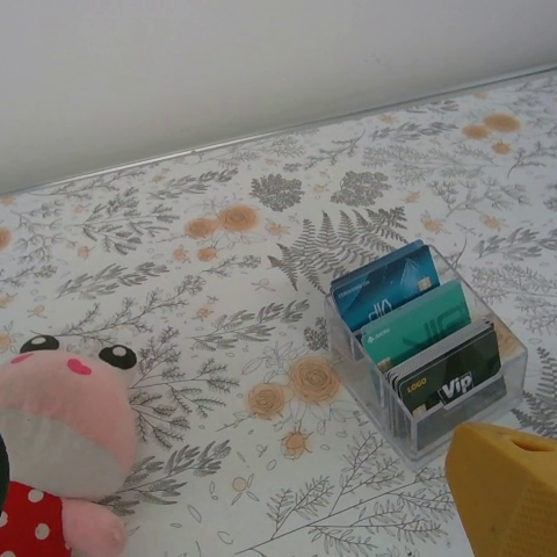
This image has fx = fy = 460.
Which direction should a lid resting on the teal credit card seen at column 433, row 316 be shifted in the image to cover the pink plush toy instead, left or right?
left
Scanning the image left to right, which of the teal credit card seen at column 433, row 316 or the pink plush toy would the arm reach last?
the teal credit card
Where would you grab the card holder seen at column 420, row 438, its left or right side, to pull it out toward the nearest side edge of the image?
right
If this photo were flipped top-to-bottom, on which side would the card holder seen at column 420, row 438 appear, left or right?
right
